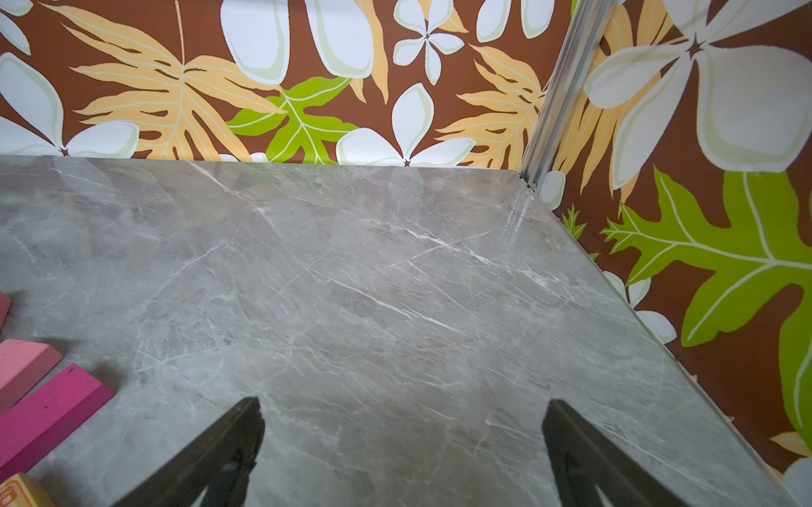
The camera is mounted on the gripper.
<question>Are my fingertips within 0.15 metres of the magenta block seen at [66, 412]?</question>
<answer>No</answer>
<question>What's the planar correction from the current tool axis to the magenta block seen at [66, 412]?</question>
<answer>Left by 0.186 metres / down by 0.055 metres</answer>
